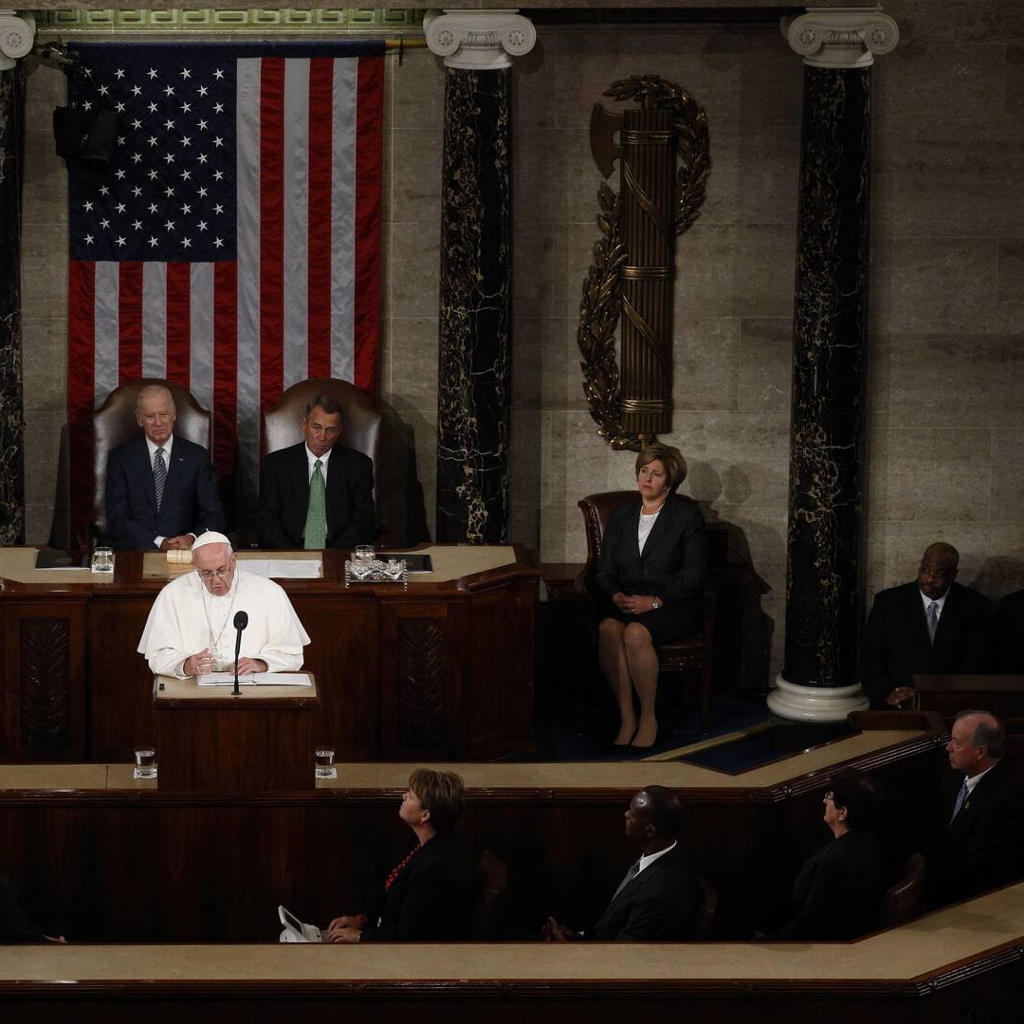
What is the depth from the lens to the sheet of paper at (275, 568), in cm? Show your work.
Opposite edges: (237, 566), (322, 568)
Actual size across the view ≈ 41.7 cm
Size in pixels = √((322 - 237)² + (568 - 566)²) = 85 px
Focal length ≈ 3780 px
Distance from the camera = focal length · actual size / size in pixels = 3780 · 41.7 / 85 = 1854.4 cm
